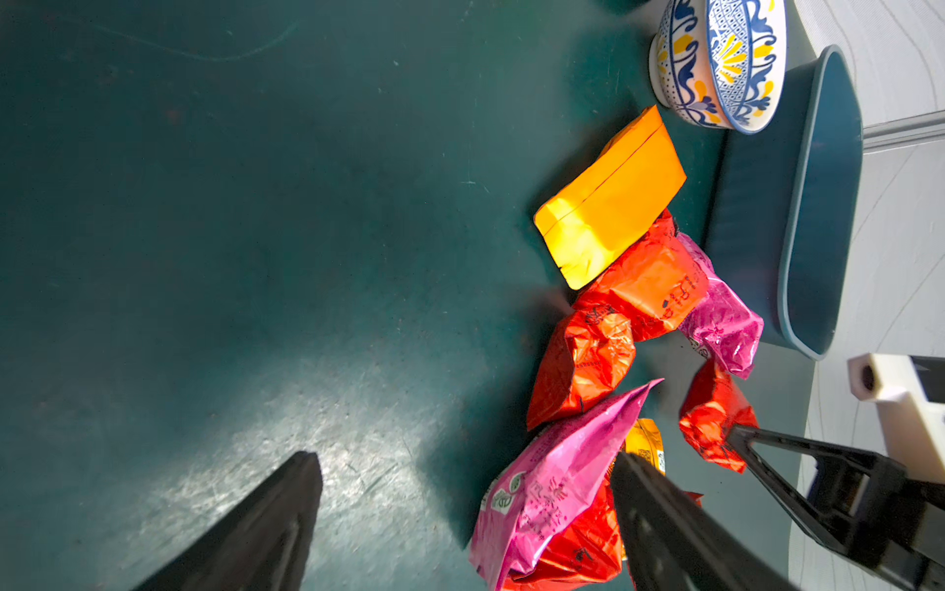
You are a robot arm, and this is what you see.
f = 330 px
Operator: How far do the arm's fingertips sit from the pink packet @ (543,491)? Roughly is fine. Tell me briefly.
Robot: It measures 3 inches.
